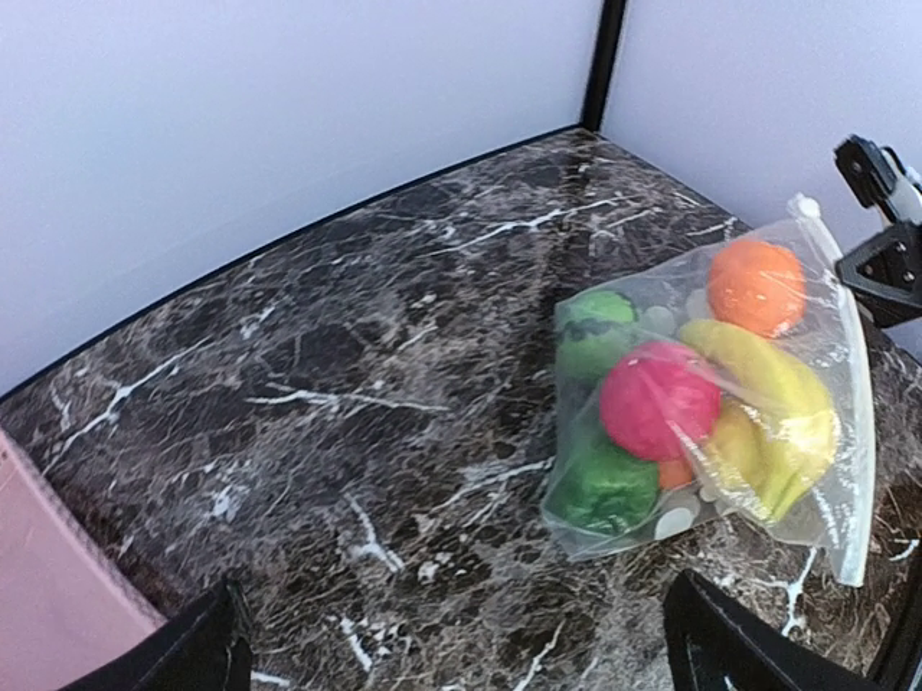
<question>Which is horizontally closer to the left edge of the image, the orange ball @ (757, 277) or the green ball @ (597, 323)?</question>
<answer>The green ball</answer>
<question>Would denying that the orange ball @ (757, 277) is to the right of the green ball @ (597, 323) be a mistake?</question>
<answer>Yes</answer>
